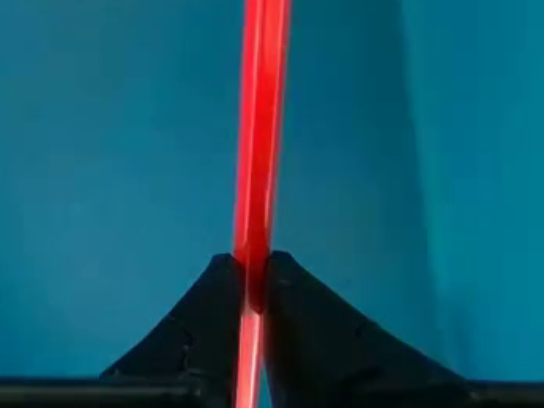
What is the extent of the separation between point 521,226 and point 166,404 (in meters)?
0.15

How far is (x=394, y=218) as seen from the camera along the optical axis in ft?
0.51

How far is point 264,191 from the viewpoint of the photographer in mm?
97

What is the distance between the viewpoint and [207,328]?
70 millimetres

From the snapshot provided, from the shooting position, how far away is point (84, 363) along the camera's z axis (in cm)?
16.4

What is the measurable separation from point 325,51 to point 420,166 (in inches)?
1.67

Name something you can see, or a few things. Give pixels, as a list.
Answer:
- red pencil (259, 74)

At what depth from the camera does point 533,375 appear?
0.18 metres

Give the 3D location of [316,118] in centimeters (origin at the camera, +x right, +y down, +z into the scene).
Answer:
(1.1, -2.3, 13.9)

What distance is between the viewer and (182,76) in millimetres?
130

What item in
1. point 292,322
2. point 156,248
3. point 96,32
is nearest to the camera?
point 292,322

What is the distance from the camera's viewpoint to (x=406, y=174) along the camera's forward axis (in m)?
0.15

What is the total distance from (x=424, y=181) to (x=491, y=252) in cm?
3.3

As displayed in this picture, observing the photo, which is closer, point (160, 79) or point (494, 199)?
point (160, 79)

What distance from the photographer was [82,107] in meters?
0.13

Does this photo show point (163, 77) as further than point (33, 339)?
No

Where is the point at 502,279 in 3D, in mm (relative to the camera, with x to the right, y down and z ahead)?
(69, 23, 166)

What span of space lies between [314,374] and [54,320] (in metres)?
0.12
